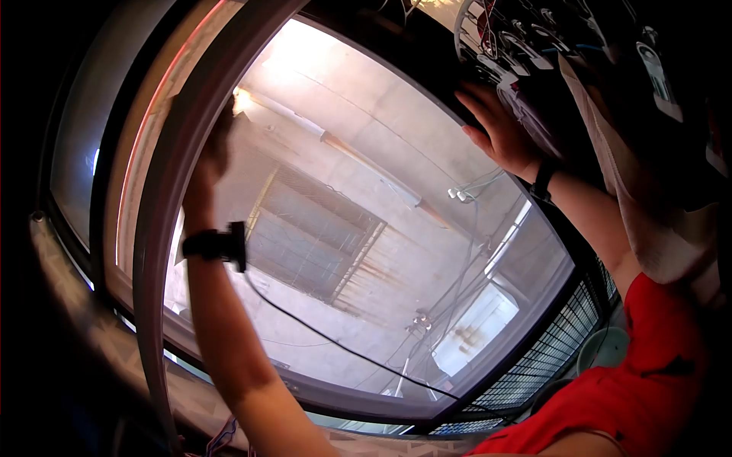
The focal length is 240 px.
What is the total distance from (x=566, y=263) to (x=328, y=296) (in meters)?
1.928

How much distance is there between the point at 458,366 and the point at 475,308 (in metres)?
0.738

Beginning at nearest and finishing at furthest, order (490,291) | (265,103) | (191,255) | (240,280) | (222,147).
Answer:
(191,255) → (222,147) → (265,103) → (240,280) → (490,291)

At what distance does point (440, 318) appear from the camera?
2.172m

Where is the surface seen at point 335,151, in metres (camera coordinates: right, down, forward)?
(-0.321, -0.653, 1.641)

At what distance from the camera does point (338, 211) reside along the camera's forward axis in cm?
189.0

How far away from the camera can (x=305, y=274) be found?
6.526ft

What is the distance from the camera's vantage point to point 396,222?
6.529 feet

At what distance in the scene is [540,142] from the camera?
26.6cm

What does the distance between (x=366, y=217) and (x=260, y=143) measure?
3.481 ft

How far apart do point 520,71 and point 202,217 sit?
0.397 metres

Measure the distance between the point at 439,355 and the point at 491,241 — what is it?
1443 millimetres

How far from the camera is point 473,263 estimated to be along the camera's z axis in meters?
2.080

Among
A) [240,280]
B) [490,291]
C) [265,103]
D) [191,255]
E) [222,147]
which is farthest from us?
[490,291]

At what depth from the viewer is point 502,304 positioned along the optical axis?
2.266 m

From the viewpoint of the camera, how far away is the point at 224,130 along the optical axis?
0.249m

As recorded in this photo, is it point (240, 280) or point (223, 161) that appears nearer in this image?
point (223, 161)

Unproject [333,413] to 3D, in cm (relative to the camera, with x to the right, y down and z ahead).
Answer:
(-14.1, 54.4, 57.0)

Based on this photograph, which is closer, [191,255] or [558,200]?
[191,255]

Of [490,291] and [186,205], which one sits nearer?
[186,205]

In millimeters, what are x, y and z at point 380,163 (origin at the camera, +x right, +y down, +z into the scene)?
(12, -571, 1715)

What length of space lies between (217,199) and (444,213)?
6.978 ft

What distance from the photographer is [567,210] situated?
262mm
